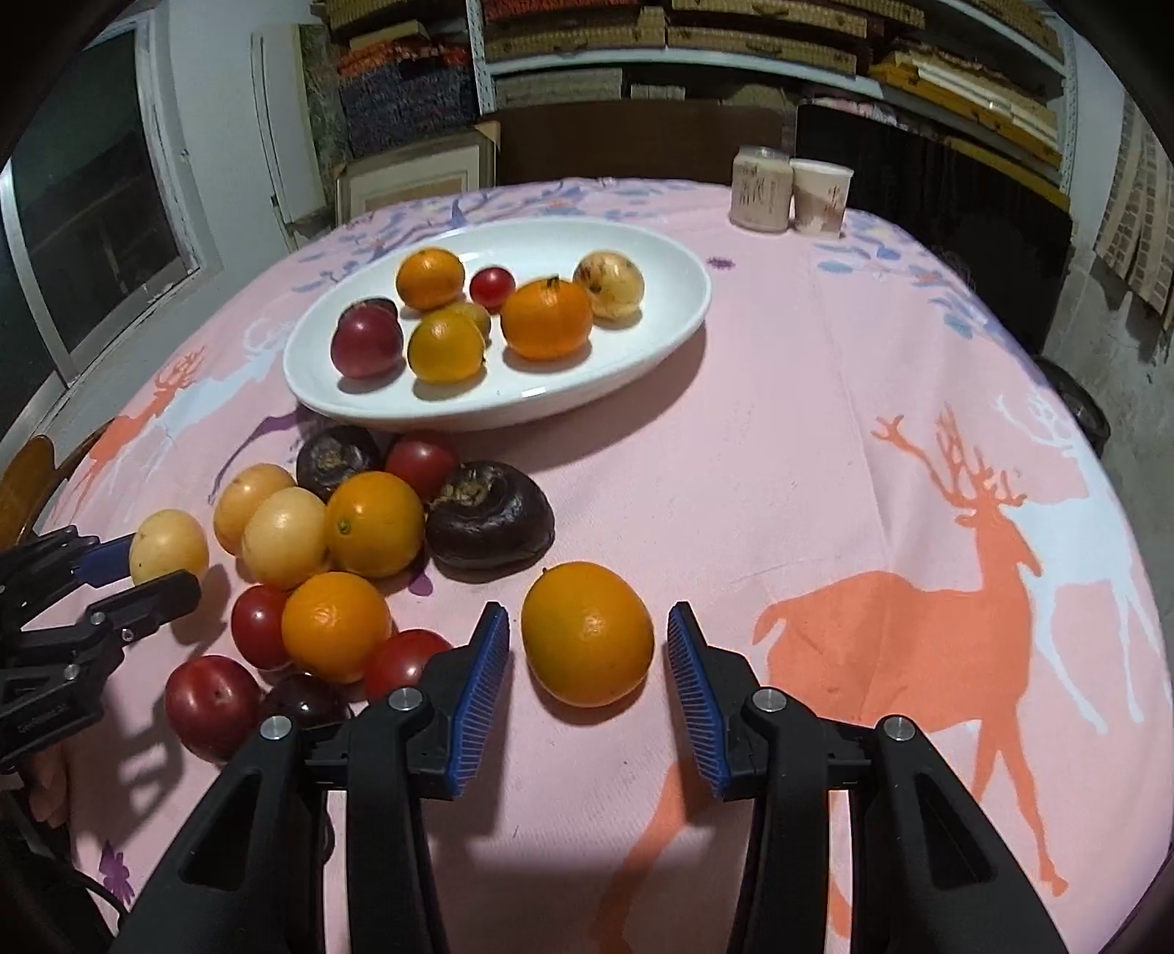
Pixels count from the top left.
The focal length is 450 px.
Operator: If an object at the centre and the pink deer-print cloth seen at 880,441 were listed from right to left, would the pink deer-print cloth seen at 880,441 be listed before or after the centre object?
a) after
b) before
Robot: b) before
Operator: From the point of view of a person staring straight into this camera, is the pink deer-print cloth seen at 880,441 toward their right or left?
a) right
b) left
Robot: b) left
